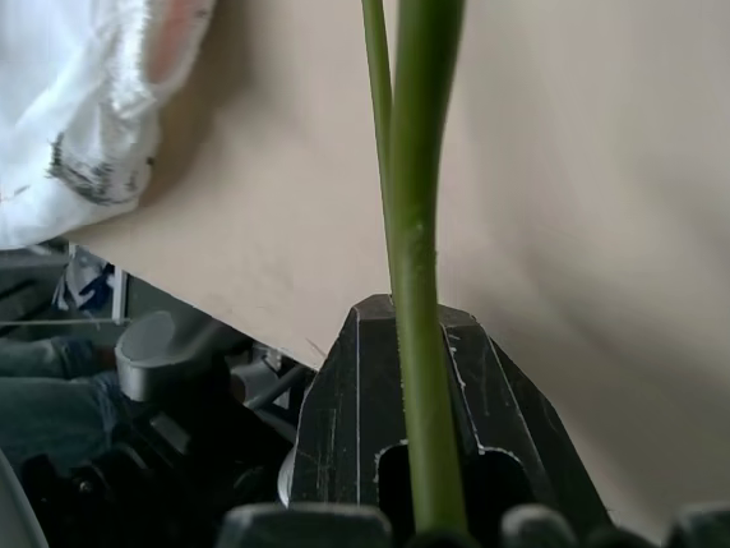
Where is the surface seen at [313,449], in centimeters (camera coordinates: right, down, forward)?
(-0.6, 2.1, 6.0)

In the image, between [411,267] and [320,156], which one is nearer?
[411,267]

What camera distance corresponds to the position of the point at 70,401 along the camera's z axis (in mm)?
858

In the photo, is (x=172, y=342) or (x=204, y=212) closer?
(x=204, y=212)

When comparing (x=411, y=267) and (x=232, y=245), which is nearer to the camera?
(x=411, y=267)

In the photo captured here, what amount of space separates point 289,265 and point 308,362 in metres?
0.031

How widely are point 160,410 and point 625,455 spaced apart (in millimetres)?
351

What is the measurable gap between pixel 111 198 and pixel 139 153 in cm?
2.0

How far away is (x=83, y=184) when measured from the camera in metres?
0.169

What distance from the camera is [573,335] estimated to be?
0.105 m

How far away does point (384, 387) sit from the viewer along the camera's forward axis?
0.213 ft

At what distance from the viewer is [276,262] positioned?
0.159m

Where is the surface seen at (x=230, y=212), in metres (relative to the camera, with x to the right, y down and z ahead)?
(-0.044, -0.020, 0.169)

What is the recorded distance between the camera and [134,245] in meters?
0.208

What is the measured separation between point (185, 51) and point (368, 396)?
0.137m

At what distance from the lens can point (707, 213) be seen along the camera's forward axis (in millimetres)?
88

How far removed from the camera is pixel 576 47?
98 mm
